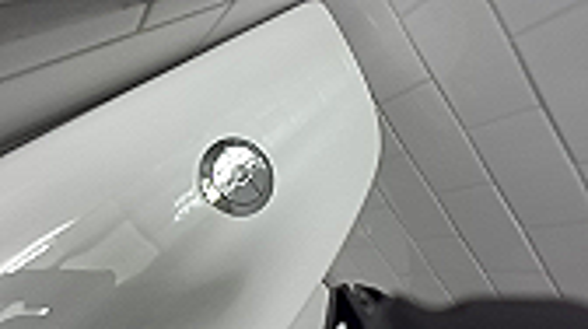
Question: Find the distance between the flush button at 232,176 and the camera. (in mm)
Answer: 226 mm

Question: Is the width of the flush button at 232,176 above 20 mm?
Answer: yes

